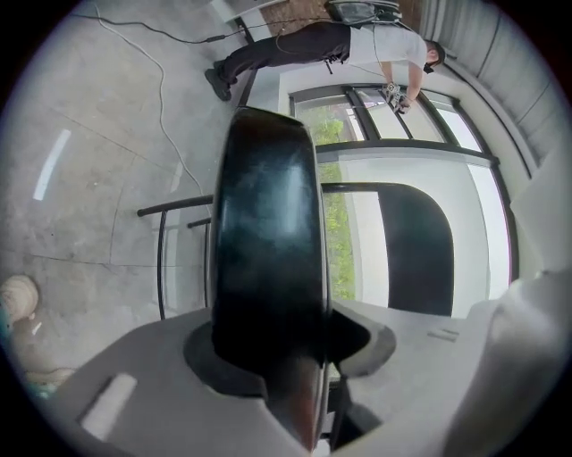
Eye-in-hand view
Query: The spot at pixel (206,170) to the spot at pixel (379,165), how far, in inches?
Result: About 44.6 in.
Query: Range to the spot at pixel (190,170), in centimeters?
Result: About 55.9 cm.
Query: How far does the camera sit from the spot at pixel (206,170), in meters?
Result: About 0.653 m.
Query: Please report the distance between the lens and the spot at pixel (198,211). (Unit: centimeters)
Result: About 61.7 cm.
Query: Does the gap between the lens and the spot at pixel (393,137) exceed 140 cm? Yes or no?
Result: No.
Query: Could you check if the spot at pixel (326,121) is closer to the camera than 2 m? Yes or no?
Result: Yes.
